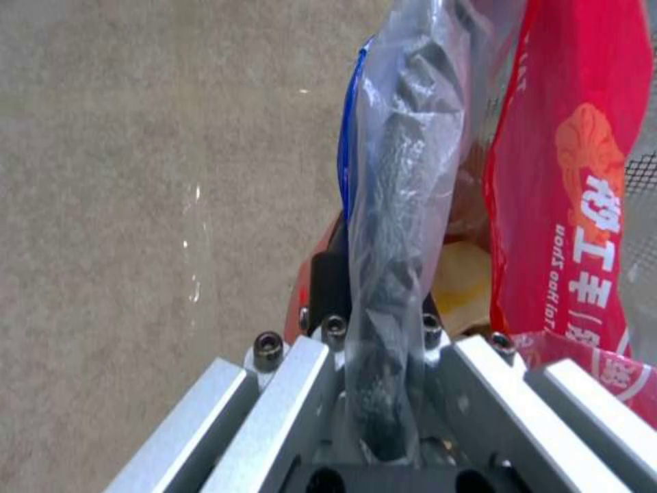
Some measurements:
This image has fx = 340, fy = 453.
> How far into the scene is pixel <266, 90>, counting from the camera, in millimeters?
649
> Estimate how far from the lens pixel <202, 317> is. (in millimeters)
455
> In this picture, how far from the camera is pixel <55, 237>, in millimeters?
454
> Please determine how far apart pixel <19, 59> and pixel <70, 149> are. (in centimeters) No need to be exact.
18
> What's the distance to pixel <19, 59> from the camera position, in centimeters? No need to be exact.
56
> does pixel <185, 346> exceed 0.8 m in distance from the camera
No.
